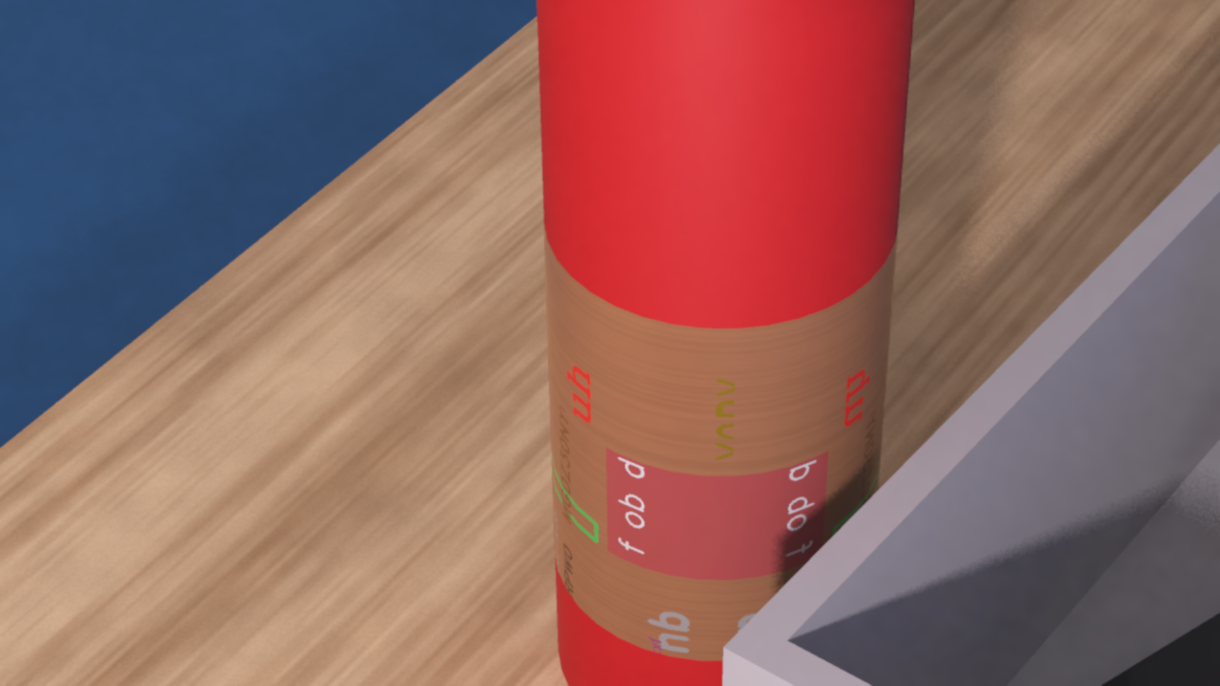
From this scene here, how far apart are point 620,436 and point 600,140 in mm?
89

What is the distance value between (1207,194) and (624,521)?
0.19 meters

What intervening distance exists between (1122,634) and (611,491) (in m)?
0.17

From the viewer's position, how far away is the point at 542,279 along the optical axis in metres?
0.89

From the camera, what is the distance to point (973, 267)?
2.936 ft

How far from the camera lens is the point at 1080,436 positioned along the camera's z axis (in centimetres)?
71.4

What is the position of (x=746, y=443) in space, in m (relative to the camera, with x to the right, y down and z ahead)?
(0.034, 0.025, 0.656)

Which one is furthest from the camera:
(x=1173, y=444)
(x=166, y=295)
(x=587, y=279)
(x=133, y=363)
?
(x=166, y=295)

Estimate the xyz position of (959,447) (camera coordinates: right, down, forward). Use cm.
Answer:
(8.5, 2.5, 65.1)

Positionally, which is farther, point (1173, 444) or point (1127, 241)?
point (1173, 444)

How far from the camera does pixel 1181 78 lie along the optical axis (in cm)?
97.7

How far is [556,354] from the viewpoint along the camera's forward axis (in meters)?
0.68

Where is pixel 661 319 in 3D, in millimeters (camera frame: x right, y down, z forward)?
(12, -6, 634)

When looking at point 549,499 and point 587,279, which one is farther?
point 549,499

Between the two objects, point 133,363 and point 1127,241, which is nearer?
point 1127,241

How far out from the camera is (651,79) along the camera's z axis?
59.0cm

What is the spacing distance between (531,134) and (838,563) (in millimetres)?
365

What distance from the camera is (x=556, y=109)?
2.038 ft

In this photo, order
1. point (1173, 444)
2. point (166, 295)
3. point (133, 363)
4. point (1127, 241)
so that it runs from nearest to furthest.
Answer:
point (1127, 241) → point (1173, 444) → point (133, 363) → point (166, 295)

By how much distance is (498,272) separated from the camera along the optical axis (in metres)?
0.90

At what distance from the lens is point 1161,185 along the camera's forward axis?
92.8cm

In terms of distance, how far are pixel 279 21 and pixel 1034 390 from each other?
1.60 metres

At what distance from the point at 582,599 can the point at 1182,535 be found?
0.631 feet
